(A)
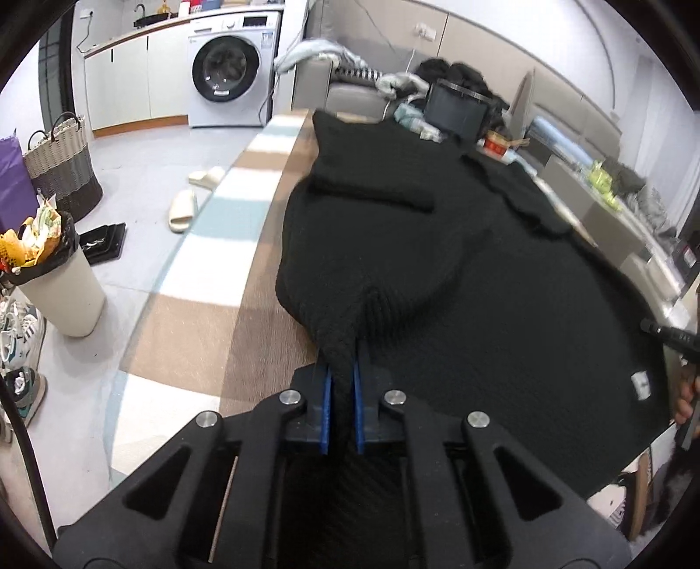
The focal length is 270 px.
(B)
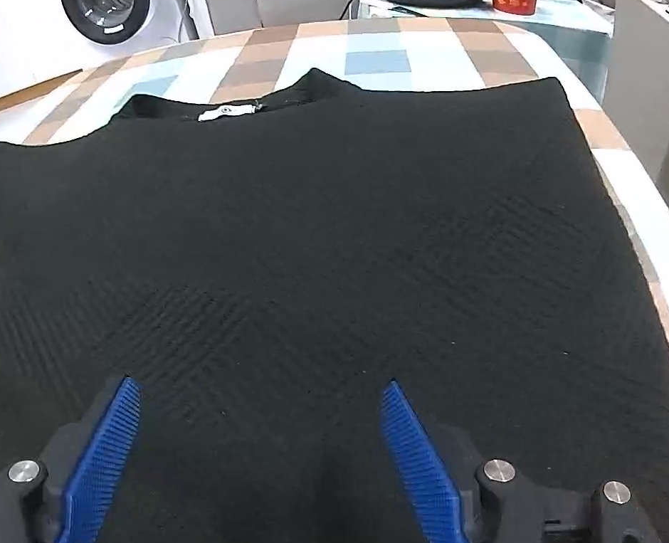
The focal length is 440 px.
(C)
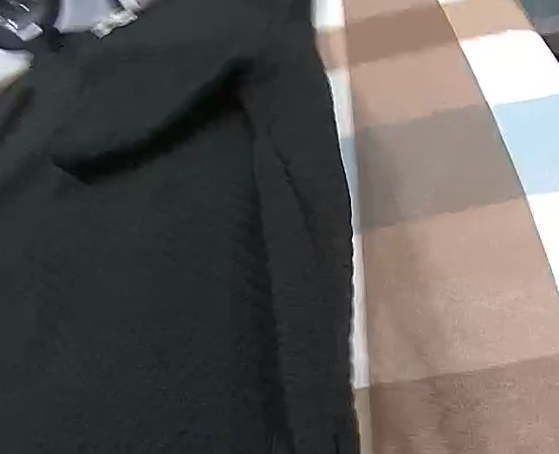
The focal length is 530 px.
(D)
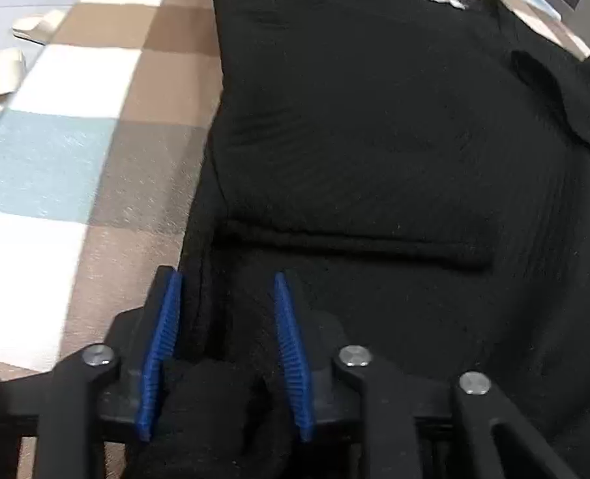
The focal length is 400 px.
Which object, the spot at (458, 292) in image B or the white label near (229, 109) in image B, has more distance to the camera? The white label near (229, 109) in image B
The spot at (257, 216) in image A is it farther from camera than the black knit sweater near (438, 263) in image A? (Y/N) Y
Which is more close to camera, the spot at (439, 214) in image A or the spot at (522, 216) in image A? The spot at (439, 214) in image A
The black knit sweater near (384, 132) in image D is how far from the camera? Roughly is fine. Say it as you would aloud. Twenty-one centimetres
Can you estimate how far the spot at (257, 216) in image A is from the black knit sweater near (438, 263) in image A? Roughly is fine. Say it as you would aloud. Seventeen centimetres
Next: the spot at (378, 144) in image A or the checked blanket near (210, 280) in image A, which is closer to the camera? The checked blanket near (210, 280) in image A
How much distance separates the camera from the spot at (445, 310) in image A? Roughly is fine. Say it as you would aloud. Nineteen centimetres
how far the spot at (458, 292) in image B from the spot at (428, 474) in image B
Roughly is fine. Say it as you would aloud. Twelve centimetres
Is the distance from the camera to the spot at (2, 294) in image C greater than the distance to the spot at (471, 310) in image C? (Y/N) Y
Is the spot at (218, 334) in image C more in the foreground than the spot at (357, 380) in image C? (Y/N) N
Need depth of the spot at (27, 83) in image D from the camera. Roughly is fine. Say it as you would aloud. Eighteen centimetres
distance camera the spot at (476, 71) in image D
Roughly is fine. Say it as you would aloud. Twenty-eight centimetres
